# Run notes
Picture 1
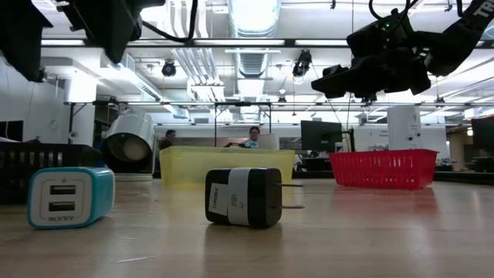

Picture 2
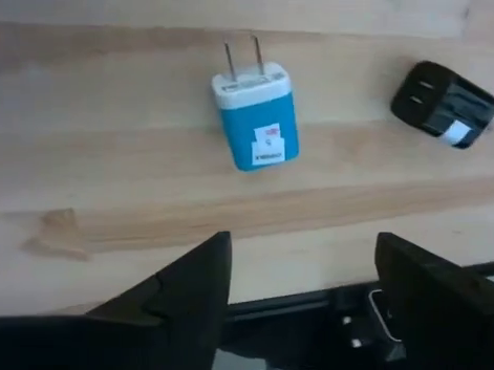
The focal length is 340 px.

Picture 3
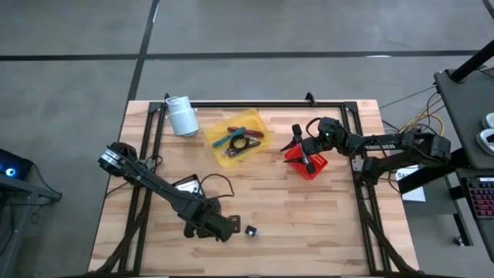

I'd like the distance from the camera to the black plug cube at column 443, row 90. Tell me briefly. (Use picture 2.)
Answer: Close to 155 millimeters.
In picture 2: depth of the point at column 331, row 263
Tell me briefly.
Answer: Somewhere near 251 millimeters.
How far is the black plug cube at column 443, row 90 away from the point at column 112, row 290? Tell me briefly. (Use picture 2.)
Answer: Looks like 226 millimeters.
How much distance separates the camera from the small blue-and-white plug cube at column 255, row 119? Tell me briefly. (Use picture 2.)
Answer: 143 millimeters.
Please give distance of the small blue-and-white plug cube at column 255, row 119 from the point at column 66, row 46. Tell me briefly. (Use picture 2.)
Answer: Just about 85 millimeters.
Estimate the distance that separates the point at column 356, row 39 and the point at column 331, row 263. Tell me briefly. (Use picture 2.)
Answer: That's roughly 158 millimeters.
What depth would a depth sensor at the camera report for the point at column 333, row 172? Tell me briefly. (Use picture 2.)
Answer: Roughly 206 millimeters.
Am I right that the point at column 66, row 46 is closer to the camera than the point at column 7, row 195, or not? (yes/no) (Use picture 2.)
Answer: Yes
